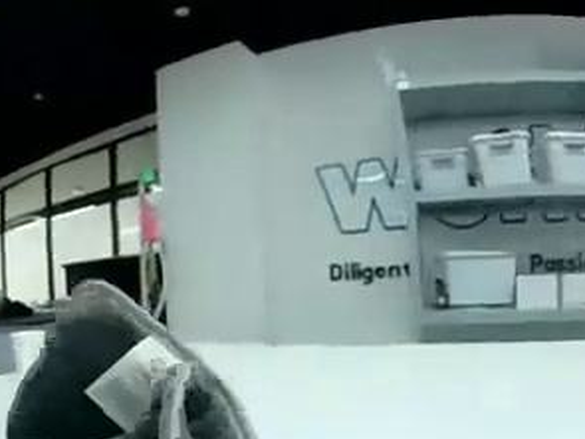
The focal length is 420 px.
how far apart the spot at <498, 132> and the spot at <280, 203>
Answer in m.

1.49 metres

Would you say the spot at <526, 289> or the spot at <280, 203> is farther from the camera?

The spot at <280, 203>

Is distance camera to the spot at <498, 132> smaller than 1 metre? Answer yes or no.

No

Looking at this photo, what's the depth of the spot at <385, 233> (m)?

2.58 metres

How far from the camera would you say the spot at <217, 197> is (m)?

2.81 metres

